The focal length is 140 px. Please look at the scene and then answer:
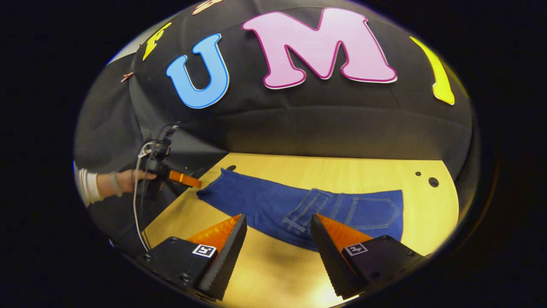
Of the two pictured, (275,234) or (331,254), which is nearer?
(331,254)

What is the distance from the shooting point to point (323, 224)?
4.51 inches

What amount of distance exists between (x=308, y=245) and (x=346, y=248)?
25.8 centimetres

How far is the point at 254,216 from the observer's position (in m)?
0.382

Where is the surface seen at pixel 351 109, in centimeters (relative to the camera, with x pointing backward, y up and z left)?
(-32.2, 15.5, -21.8)

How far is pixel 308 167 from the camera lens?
0.537 m

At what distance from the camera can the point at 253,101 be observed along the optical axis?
42.1 cm

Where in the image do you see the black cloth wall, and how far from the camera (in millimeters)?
(324,128), 425 millimeters

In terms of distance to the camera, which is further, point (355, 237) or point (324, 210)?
point (324, 210)

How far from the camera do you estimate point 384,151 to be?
403 mm

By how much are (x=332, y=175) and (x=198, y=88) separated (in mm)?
657

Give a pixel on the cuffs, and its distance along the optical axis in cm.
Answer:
(209, 192), 52.8 cm

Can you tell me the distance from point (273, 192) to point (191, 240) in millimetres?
388

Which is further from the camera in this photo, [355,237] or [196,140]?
[196,140]

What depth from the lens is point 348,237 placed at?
83 millimetres

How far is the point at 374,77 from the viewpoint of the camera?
21.1 centimetres

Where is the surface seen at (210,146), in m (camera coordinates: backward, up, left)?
(-0.790, 0.077, 0.402)

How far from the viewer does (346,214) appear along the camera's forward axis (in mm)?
308

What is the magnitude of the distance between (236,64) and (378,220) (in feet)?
2.145
